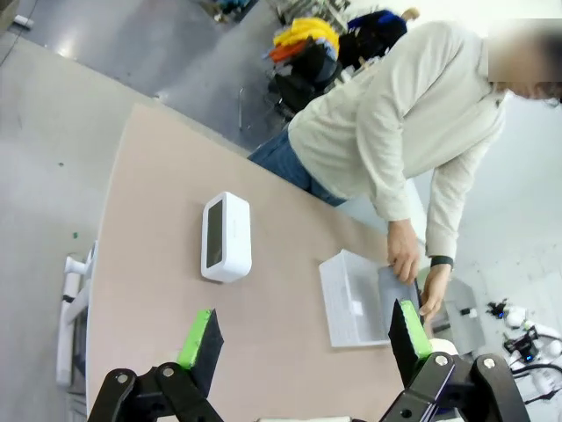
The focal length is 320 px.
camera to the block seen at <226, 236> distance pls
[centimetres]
46.2 cm.
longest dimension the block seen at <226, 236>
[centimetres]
around 14.2 cm
